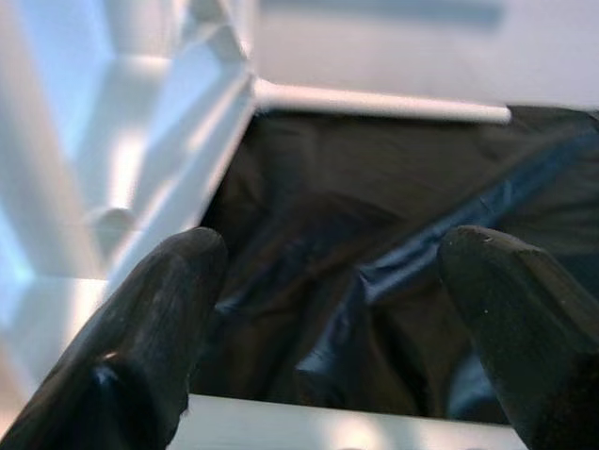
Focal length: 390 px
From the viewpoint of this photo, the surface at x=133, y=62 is 23.0 cm away.
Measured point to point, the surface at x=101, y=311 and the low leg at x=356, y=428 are 16.9 cm apart.
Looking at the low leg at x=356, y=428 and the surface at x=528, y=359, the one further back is the low leg at x=356, y=428.
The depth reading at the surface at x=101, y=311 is 6.5 cm.
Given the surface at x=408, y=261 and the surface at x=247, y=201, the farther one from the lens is the surface at x=247, y=201.
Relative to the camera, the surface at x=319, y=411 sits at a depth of 20.2 cm.
